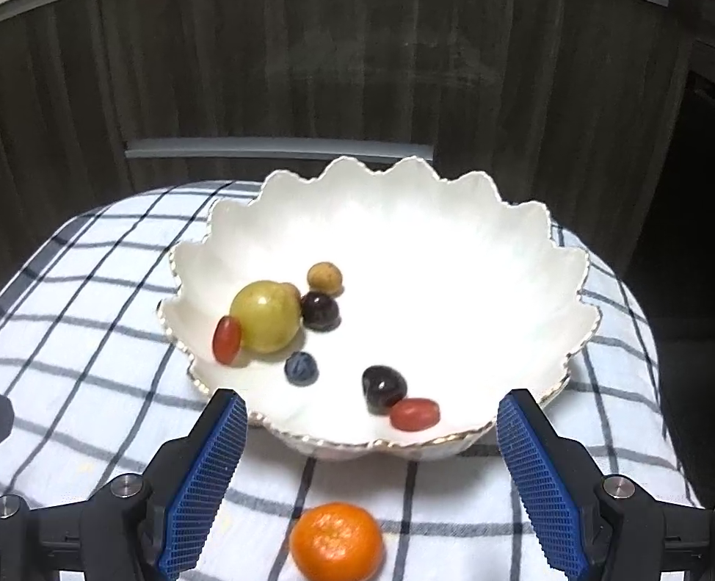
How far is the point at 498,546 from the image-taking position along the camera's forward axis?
20.3 centimetres

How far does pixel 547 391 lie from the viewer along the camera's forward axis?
20.6 centimetres

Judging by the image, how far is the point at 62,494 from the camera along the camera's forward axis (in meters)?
0.215

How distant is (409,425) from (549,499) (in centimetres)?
17.4

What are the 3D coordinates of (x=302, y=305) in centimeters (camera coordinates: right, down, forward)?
(-3.9, 1.1, 31.8)

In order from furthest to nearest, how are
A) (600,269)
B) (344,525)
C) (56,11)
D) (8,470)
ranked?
(56,11) > (600,269) > (8,470) > (344,525)

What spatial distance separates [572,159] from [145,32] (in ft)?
2.504

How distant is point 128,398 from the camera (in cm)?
27.7

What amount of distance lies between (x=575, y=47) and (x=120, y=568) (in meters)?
0.752

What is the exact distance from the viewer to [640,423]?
25.0 centimetres

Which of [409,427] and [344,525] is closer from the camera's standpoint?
[344,525]

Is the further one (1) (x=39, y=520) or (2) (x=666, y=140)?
(2) (x=666, y=140)

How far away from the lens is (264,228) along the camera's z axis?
0.370m

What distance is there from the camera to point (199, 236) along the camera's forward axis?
42.0 centimetres

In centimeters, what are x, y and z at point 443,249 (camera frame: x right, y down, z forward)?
(7.3, -3.5, 38.0)

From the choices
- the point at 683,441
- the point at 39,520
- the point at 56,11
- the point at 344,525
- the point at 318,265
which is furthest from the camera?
the point at 56,11

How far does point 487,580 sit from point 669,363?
594mm

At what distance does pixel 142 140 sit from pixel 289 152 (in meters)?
0.300

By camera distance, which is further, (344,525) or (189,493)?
(344,525)

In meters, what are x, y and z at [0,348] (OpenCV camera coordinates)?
(-0.306, 0.053, 0.296)

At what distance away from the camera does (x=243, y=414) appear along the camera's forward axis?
0.117 metres

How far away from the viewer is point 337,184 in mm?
395

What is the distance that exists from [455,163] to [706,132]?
1.376ft
